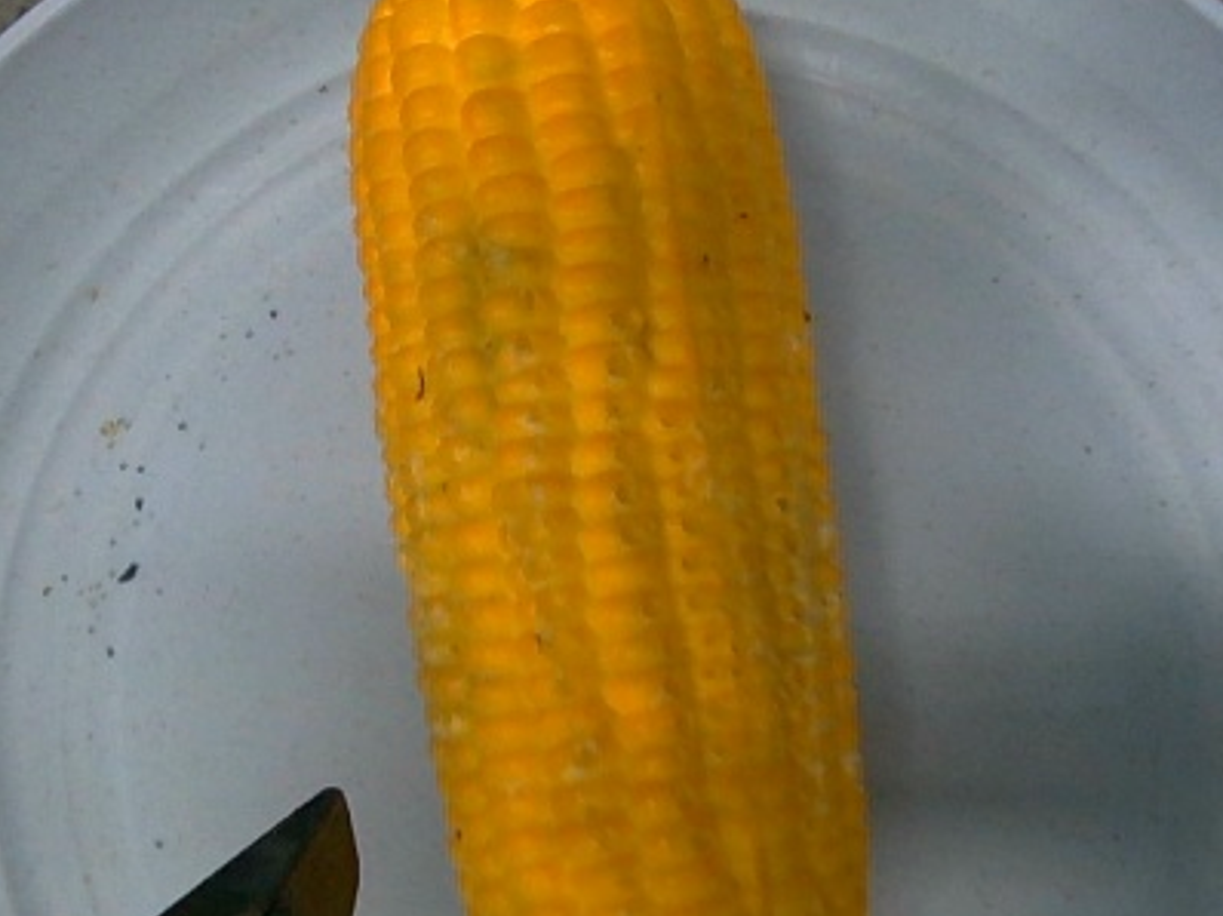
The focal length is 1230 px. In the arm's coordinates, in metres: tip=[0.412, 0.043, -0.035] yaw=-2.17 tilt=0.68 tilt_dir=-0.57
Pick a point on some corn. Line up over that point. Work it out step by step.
Corn: pixel (613, 594)
Spot straight below the gripper: (813, 805)
Offset right in the image ≈ -0.020 m
Offset up in the image ≈ 0.020 m
Image right, in the arm's axes = (cos(yaw), sin(yaw)) = (cos(-2.17), sin(-2.17)) = (-0.564, -0.826)
Image up, in the arm's axes = (-sin(yaw), cos(yaw)) = (0.826, -0.564)
Move = offset right · image right + offset up · image up = -0.020 · (-0.564, -0.826) + 0.020 · (0.826, -0.564) = (0.028, 0.005) m
New position = tip + move = (0.412, 0.043) + (0.028, 0.005) = (0.440, 0.048) m
Length of the move = √(0.028² + 0.005²) = 0.028 m
Lined up already (within 0.02 m)? 0.028 ≥ 0.02, so no
